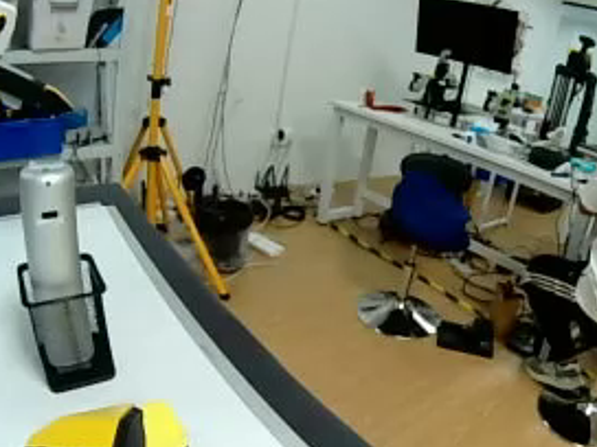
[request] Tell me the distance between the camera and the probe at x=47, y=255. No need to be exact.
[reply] 0.3 m.
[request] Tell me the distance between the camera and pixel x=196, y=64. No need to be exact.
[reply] 2.6 m.
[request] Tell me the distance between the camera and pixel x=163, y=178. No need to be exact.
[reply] 2.0 m.
